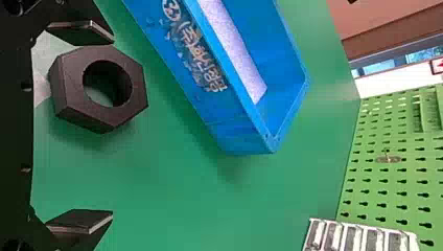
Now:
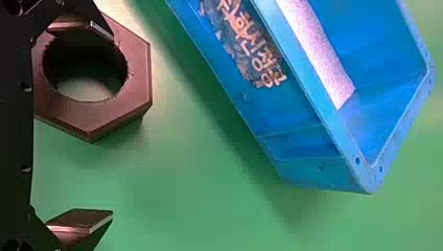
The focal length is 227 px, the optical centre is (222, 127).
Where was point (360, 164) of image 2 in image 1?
[268, 137]
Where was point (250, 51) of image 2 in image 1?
[203, 69]
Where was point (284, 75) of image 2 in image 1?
[225, 85]
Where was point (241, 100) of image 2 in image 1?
[196, 100]
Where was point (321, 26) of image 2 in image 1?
[244, 43]
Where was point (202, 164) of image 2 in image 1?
[171, 145]
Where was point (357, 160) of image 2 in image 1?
[266, 135]
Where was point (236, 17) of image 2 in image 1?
[195, 47]
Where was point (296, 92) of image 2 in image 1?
[232, 96]
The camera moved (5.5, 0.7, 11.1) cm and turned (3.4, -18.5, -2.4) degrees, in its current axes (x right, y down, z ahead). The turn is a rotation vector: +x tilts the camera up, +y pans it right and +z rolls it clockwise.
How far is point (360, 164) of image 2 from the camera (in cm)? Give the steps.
Match in image 1: (268, 137)
Lens distortion: small
Without the rotation = (268, 137) rotated by (-3.4, 18.5, 2.4) degrees = (352, 157)
Disparity in x = 352 - 360 = -8 px, too small to triangulate
Estimated depth ≈ 19.0 cm
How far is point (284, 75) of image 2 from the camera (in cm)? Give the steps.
Match in image 1: (225, 85)
Lens distortion: small
Without the rotation = (225, 85) rotated by (-3.4, 18.5, 2.4) degrees = (303, 99)
Disparity in y = 99 - 75 = 24 px
Pixels from centre = 99 - 127 = -28 px
Depth = (focal length · move down - pixels from centre · move ahead) / disparity = (227 · 0.7 - (-28) · 11.1) / 24 = (158.9 - (-310.8)) / 24 = 469.7 / 24 = 19.6 cm
